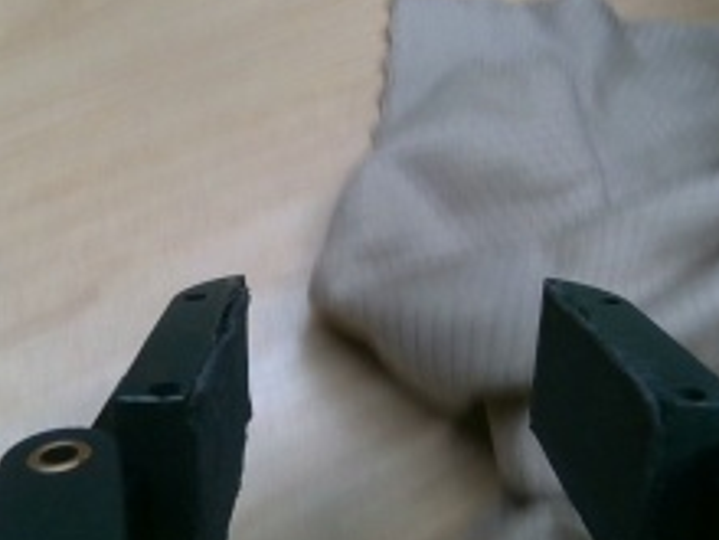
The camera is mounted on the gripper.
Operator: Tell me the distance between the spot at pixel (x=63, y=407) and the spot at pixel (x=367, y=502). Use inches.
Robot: About 2.4 inches.
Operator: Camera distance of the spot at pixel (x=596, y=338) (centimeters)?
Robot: About 8.3 centimeters.
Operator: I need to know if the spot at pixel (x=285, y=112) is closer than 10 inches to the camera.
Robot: Yep.
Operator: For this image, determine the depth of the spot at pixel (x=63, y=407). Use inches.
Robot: About 5.2 inches.
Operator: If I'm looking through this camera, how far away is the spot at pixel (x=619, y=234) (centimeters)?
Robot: About 15.4 centimeters.
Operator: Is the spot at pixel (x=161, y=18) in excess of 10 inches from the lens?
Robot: Nope.
